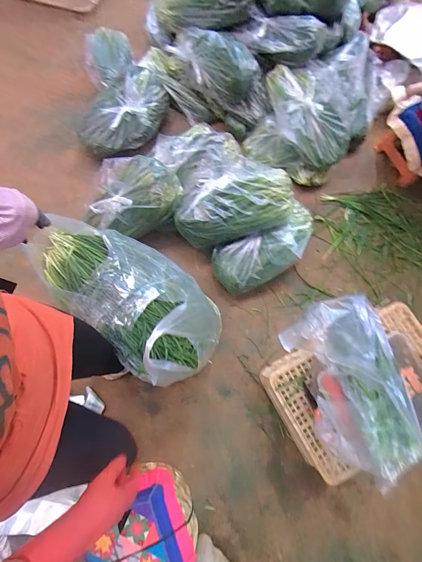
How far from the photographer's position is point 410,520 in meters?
1.012

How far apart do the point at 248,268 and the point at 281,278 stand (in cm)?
20.2

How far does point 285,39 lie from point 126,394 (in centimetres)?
147.4

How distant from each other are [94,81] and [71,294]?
1048mm

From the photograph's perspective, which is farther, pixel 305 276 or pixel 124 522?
pixel 305 276

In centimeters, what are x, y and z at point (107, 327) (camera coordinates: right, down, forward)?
(-28.5, 12.7, 78.0)

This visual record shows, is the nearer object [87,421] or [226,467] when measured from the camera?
[87,421]

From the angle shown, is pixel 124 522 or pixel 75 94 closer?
pixel 124 522

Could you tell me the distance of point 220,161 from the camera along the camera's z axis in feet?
3.563

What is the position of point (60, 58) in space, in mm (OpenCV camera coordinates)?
(-676, -997, 1321)

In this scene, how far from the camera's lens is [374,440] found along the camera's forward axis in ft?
2.451

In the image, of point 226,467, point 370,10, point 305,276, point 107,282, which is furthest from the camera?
point 370,10

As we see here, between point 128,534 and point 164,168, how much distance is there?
116.2 centimetres

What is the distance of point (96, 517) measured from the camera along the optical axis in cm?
38.7

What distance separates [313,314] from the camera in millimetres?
796

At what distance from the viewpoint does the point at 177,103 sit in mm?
1326

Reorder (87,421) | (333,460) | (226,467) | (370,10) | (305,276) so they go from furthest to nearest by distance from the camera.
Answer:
(370,10) > (305,276) > (226,467) > (333,460) > (87,421)

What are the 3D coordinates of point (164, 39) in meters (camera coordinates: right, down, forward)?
(-0.192, -0.997, 1.232)

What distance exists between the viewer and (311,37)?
1087 mm

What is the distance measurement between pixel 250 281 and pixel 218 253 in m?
0.164

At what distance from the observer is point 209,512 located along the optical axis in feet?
3.336

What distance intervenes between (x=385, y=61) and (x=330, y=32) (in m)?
0.334

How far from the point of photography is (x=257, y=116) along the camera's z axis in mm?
1241
